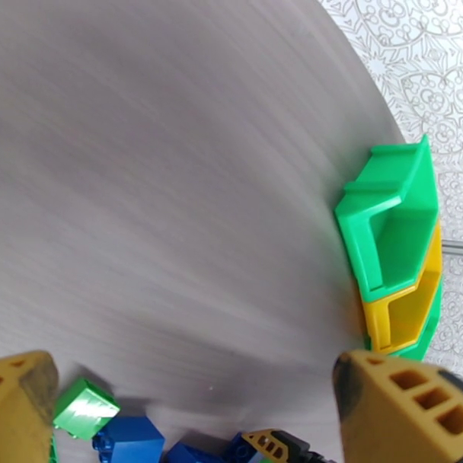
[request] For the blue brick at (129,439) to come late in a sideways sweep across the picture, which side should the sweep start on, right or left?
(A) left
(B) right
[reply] B
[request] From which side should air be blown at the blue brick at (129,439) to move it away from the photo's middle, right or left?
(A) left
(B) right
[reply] B
